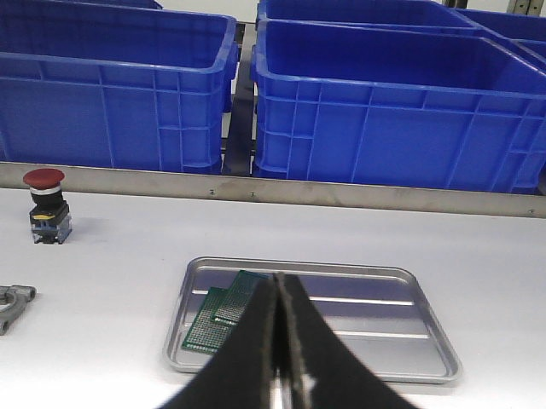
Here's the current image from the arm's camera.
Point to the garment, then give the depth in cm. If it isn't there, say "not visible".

not visible

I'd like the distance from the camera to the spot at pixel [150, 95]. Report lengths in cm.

52.2

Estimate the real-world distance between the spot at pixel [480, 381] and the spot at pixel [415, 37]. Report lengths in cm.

63.0

